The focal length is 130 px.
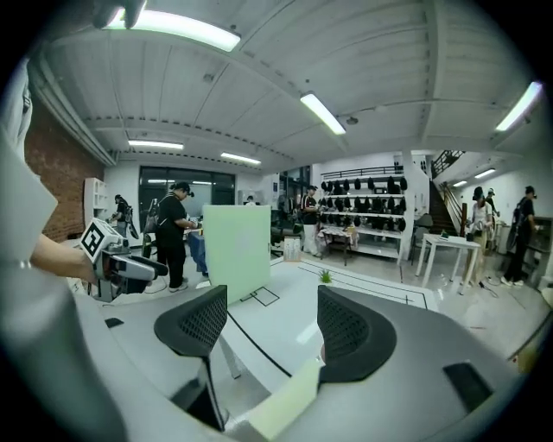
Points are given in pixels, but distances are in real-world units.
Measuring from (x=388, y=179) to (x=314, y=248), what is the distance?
7.124 ft

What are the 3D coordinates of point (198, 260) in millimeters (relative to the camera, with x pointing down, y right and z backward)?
(466, -926, -1431)

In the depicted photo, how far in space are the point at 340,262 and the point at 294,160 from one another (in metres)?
3.562

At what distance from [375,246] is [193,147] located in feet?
18.187

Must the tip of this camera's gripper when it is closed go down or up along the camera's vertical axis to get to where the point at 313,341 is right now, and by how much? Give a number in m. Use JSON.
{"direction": "down", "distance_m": 0.241}

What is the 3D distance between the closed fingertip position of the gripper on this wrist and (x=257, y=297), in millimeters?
398

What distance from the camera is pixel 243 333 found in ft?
0.912

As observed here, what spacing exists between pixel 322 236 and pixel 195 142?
3834 millimetres

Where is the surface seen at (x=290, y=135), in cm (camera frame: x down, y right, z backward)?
(-206.1, 39.3, -278.0)

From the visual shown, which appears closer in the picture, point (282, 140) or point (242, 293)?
point (242, 293)

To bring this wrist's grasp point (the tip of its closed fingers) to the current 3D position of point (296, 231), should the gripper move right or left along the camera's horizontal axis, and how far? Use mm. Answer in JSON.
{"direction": "right", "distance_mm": 489}

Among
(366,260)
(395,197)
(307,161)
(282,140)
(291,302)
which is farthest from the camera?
(307,161)

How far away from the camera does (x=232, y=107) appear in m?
1.761

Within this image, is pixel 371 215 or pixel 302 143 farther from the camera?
pixel 302 143

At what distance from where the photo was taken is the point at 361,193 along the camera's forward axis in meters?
2.583

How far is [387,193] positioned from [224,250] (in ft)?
10.426

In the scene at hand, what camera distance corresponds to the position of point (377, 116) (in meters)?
1.654

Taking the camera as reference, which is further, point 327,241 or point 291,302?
point 327,241

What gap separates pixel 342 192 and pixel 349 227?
3.283 ft

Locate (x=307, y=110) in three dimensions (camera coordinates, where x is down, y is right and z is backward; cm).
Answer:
(-177.8, 52.1, -166.4)

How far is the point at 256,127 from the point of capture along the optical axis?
2.432m

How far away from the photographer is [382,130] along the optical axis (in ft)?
6.576

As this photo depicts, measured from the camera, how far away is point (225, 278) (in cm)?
38.2

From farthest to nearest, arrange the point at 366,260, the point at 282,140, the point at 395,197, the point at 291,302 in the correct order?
the point at 282,140
the point at 366,260
the point at 395,197
the point at 291,302

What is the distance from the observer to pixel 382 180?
229.5 cm

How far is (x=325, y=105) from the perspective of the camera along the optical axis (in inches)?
52.98

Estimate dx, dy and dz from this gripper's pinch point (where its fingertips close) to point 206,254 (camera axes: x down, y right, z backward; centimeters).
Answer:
(4.1, -19.0, -24.6)
